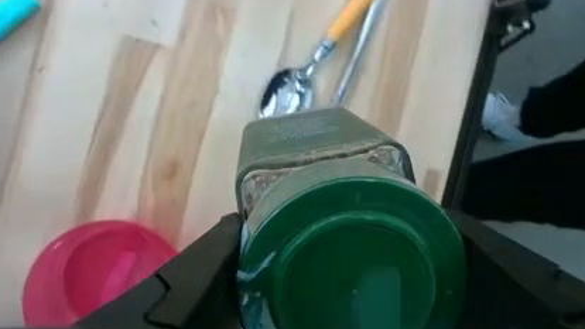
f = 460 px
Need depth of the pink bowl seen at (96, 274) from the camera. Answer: 380 millimetres.
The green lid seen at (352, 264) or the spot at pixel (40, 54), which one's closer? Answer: The green lid seen at (352, 264).
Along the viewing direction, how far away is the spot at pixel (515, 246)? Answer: 83 millimetres.
